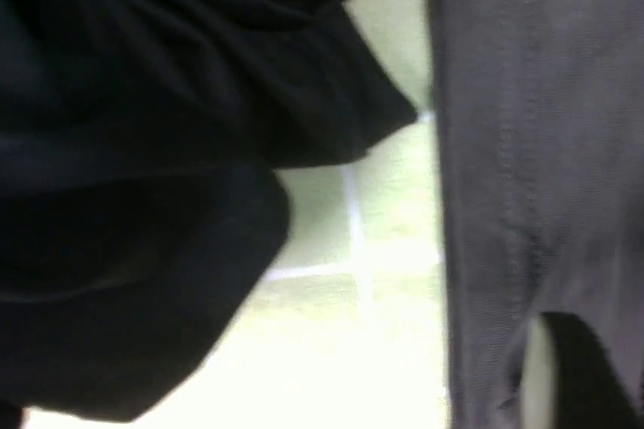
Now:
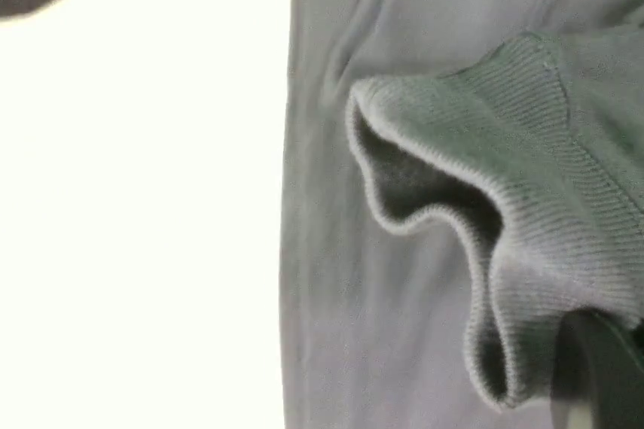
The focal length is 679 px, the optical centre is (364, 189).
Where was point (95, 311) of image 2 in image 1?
out of view
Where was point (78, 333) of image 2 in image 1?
out of view
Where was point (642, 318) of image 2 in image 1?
on the gripper
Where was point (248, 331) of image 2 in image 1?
out of view
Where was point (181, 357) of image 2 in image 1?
out of view
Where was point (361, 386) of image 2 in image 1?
out of view
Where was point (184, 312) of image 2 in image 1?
out of view
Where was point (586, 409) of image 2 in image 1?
on the gripper
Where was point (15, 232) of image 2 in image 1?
out of view
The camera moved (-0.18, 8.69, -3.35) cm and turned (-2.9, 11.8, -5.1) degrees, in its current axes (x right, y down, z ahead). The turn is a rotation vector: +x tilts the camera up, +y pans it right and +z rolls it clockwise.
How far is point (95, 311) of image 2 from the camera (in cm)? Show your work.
Match in image 1: out of view, so can't triangulate
Depth ≈ 23.8 cm
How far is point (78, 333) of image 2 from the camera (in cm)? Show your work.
Match in image 1: out of view, so can't triangulate
Depth ≈ 24.0 cm
